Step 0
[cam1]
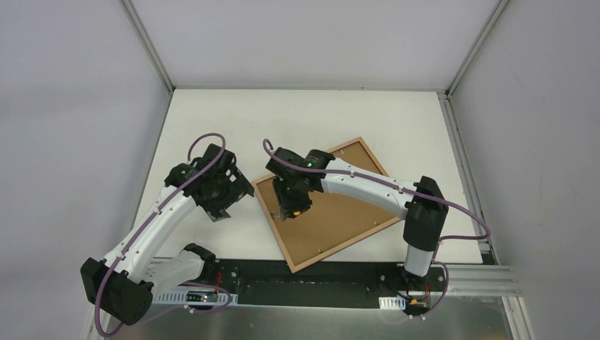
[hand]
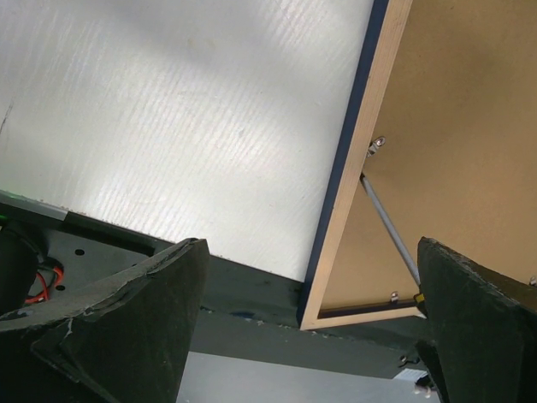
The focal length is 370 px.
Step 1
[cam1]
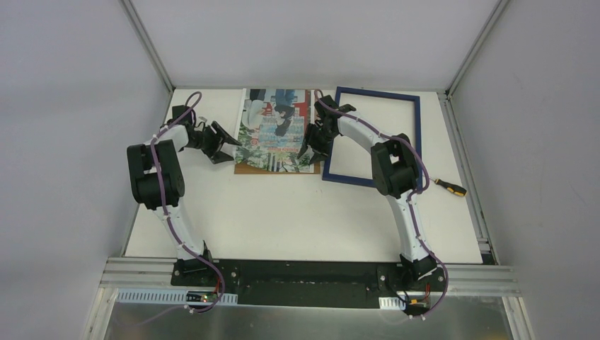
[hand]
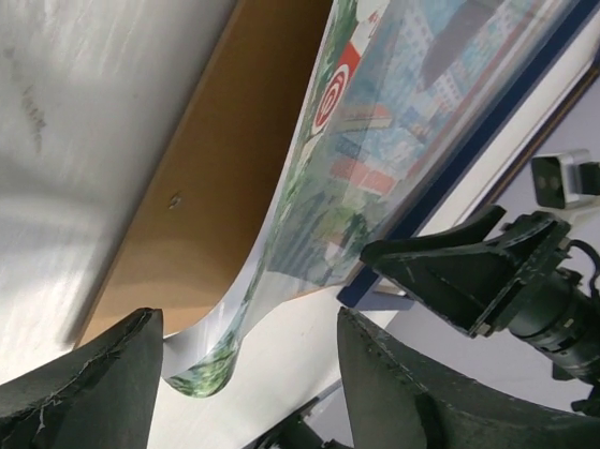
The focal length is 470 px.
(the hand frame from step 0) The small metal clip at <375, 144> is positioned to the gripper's right.
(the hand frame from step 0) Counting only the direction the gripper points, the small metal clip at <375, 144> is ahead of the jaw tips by 125 mm.
